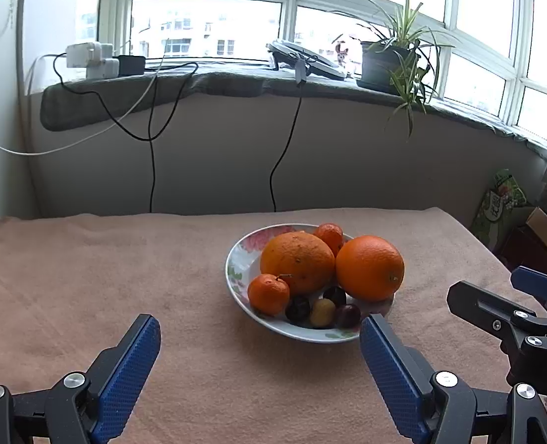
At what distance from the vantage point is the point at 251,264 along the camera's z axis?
0.323m

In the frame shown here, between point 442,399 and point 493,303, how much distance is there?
0.269 feet

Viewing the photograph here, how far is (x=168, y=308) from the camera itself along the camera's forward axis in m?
0.278

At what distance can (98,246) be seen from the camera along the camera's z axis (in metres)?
0.340

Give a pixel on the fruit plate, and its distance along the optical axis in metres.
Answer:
[234, 271], 0.297 metres

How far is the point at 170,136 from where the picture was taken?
19.54 inches

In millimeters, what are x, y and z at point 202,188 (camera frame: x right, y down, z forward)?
(-132, -63, 557)

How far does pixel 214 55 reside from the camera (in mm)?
1139

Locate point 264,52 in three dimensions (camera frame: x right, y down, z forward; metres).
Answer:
(-0.030, -0.732, 1.171)

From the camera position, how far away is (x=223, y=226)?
1.355 feet

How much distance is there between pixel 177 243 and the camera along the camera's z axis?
36.7 centimetres

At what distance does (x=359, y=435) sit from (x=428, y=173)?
65.7cm

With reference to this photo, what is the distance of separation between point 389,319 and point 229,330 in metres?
0.166

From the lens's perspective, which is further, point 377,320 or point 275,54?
point 275,54

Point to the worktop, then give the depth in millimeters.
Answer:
[67,282], 279 millimeters

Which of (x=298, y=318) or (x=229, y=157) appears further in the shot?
(x=229, y=157)

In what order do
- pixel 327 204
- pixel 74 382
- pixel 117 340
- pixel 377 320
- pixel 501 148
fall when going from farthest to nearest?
1. pixel 501 148
2. pixel 327 204
3. pixel 117 340
4. pixel 377 320
5. pixel 74 382

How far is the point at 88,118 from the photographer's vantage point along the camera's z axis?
0.443 meters

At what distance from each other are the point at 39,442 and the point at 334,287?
0.301 meters
